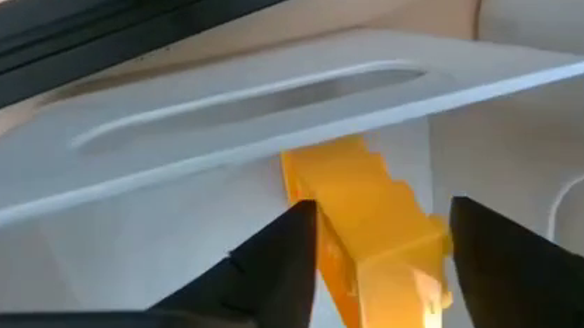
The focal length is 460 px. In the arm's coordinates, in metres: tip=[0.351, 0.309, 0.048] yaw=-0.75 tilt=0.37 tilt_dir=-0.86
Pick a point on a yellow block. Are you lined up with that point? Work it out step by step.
Yellow block: at (364, 233)
Going straight down, the gripper lands at: (381, 212)
Offset right in the picture ≈ -0.008 m
Offset up in the picture ≈ 0.003 m
Picture right, in the arm's axes = (cos(yaw), sin(yaw)) = (cos(-0.75), sin(-0.75)) = (0.732, -0.682)
Picture up, in the arm's axes = (-sin(yaw), cos(yaw)) = (0.682, 0.732)
Move = offset right × picture right + offset up × picture up = -0.008 × (0.732, -0.682) + 0.003 × (0.682, 0.732) = (-0.004, 0.008) m
New position = tip + move = (0.351, 0.309) + (-0.004, 0.008) = (0.347, 0.317) m
Distance to move = √((-0.004)² + 0.008²) = 0.009 m
Lined up (within 0.02 m)? 0.009 < 0.02, so yes
